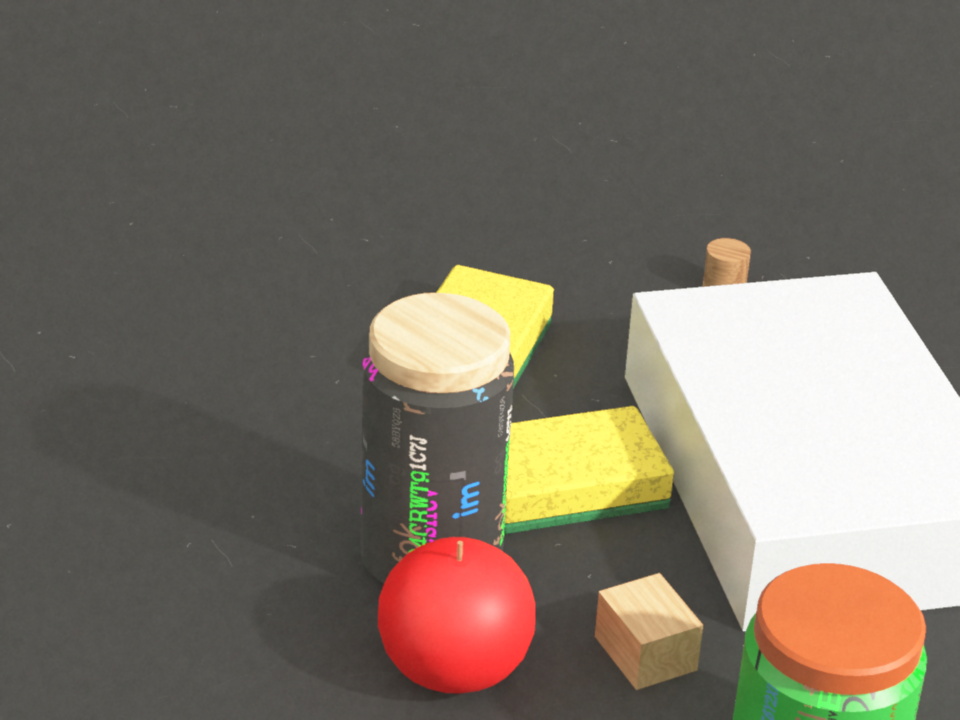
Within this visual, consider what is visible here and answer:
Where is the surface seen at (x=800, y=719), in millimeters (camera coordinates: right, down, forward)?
(139, 156, 975)

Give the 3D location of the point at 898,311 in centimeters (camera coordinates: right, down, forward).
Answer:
(23.6, -2.7, 126.6)

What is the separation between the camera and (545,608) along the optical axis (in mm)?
1136

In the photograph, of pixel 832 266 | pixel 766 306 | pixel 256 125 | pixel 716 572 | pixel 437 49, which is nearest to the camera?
pixel 716 572

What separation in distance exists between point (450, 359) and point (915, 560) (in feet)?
0.857

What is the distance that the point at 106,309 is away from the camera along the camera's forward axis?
1.340m

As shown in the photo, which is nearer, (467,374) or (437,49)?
(467,374)

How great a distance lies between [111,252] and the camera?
4.567ft

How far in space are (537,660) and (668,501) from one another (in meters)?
0.143

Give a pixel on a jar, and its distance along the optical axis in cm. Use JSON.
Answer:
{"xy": [434, 427], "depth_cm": 107.0}

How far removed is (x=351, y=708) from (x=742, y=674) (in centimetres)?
19.3

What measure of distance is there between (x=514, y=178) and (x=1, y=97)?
364mm

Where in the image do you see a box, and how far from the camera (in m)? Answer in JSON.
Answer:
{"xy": [803, 431], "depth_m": 1.169}

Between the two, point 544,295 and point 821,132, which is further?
point 821,132

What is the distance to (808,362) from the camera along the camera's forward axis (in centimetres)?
122.1

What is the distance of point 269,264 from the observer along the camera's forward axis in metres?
1.389

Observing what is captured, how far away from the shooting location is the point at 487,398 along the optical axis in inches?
42.17

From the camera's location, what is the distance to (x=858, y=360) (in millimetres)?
1224

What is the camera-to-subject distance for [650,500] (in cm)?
119.9
